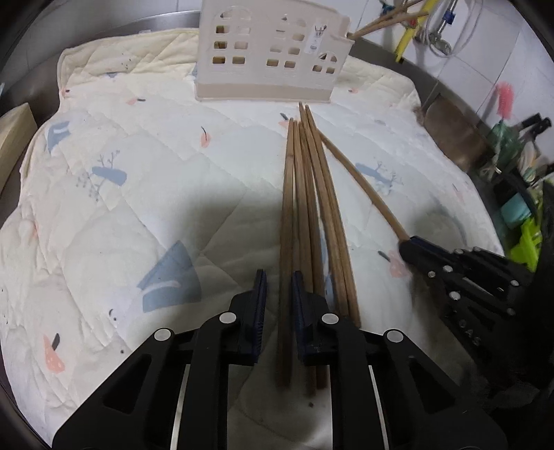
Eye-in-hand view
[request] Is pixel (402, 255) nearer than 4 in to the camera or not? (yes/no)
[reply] no
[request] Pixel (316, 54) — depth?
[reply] 7.7 in
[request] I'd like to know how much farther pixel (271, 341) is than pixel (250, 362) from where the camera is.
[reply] 1.7 in
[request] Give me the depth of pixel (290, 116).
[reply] 8.9 in
